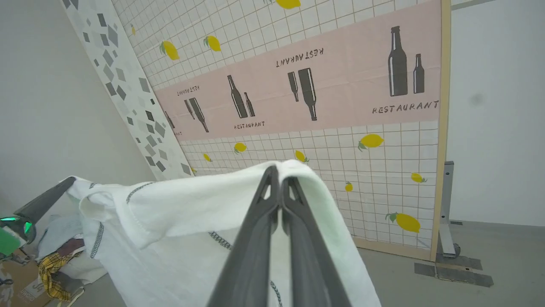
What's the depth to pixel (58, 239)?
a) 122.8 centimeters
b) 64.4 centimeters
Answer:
a)
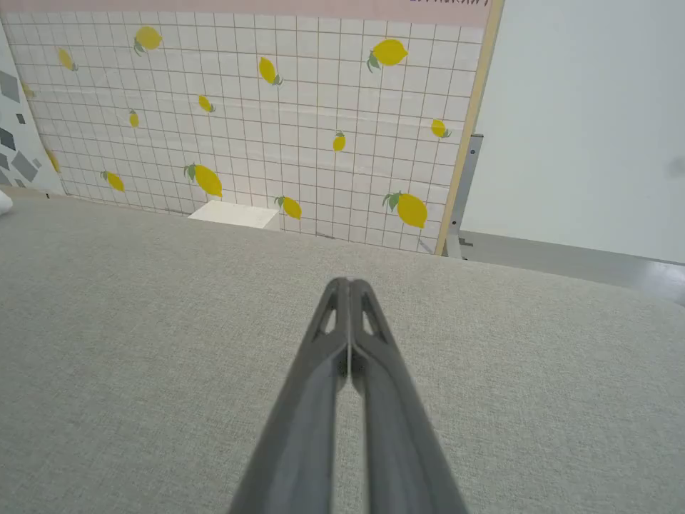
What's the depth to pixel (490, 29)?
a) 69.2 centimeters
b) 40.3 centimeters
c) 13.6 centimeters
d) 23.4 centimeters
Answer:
a)
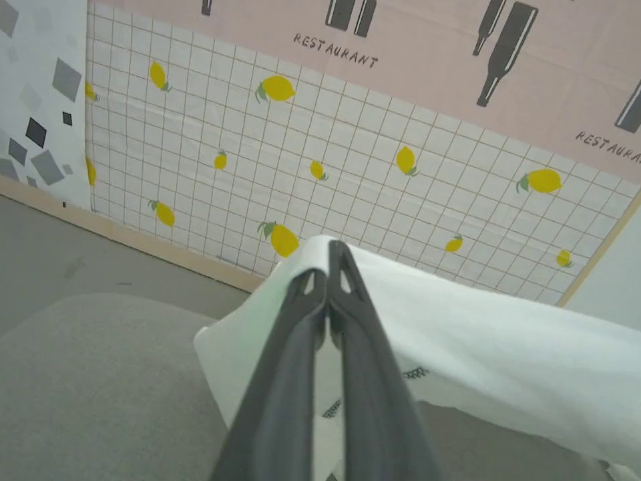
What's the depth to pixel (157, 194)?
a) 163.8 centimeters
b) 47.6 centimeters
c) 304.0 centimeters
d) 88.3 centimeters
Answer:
d)
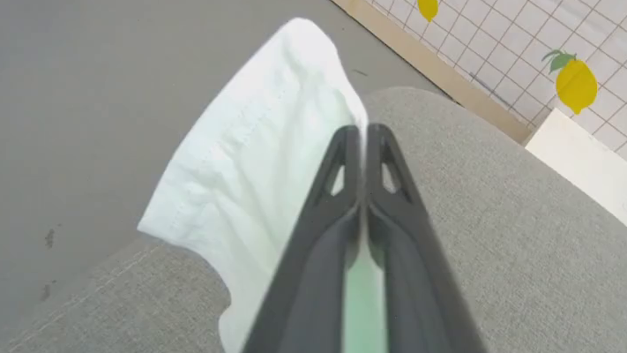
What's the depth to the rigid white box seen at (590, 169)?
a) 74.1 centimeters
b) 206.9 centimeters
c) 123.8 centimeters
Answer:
a)
